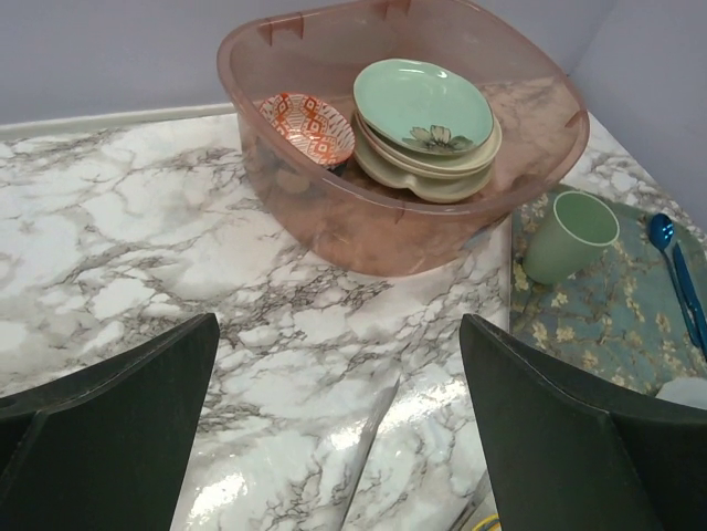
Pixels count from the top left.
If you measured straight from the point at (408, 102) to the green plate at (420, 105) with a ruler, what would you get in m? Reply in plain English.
Close to 0.018 m.

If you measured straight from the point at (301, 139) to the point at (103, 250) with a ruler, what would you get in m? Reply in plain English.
Close to 0.264 m.

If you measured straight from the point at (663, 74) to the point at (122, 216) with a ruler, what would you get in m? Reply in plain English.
Close to 0.870 m.

